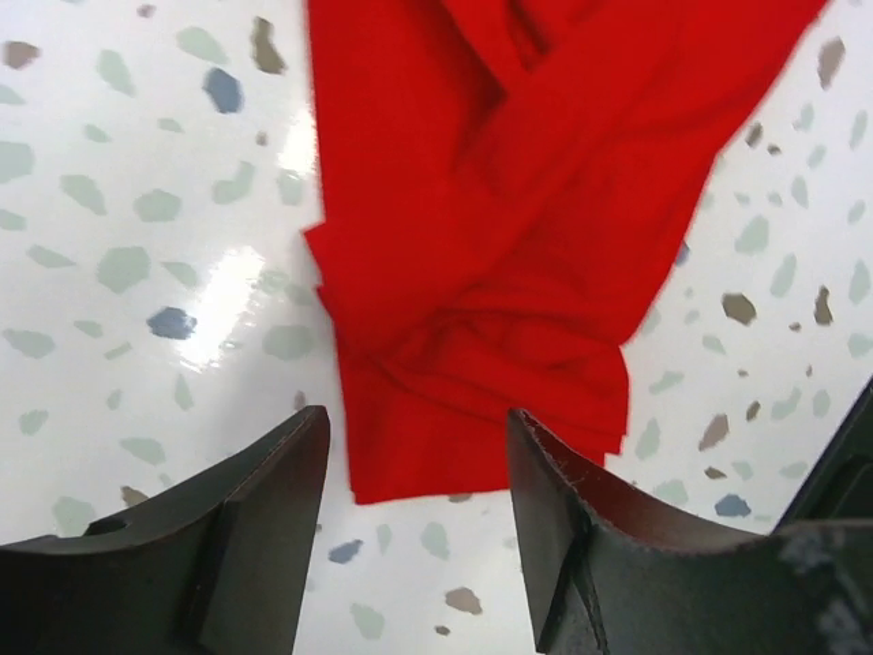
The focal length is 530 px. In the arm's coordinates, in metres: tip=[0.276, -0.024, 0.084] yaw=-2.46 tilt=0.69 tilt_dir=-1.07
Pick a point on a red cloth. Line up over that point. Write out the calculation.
Red cloth: pixel (520, 149)
Going straight down, the gripper lands at: (399, 367)
Offset right in the image ≈ 0.041 m
Offset up in the image ≈ 0.080 m
Image right, in the arm's axes = (cos(yaw), sin(yaw)) = (cos(-2.46), sin(-2.46)) = (-0.777, -0.630)
Image up, in the arm's axes = (-sin(yaw), cos(yaw)) = (0.630, -0.777)
Move = offset right × image right + offset up × image up = 0.041 × (-0.777, -0.630) + 0.080 × (0.630, -0.777) = (0.019, -0.088) m
New position = tip + move = (0.276, -0.024) + (0.019, -0.088) = (0.295, -0.112) m
Length of the move = √(0.019² + (-0.088)²) = 0.090 m
Lined up before moving (within 0.02 m)? 0.090 ≥ 0.02, so no
